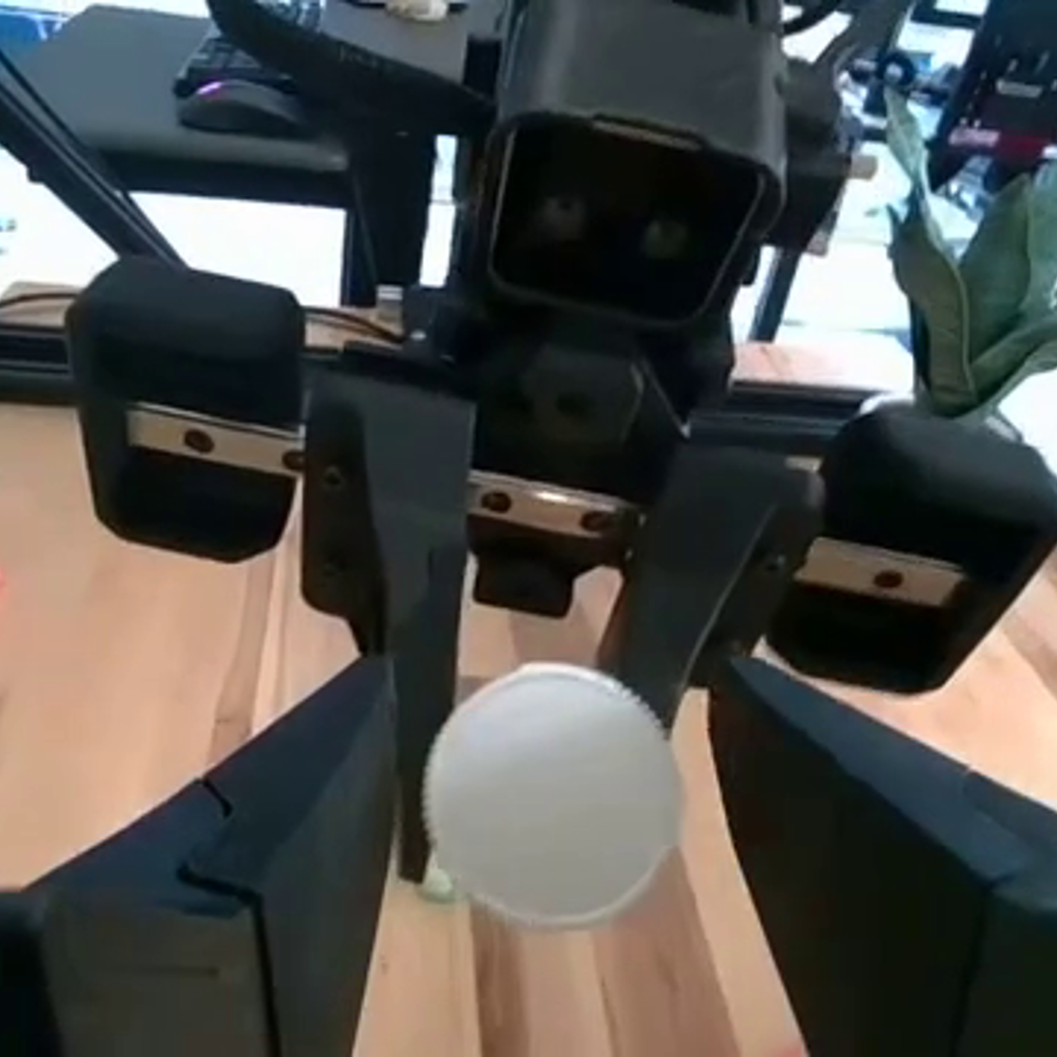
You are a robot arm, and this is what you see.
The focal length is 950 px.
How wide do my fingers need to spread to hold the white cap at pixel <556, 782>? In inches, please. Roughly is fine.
About 1 inch, judging by the image.
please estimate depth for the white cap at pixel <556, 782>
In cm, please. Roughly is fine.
10 centimetres, roughly.
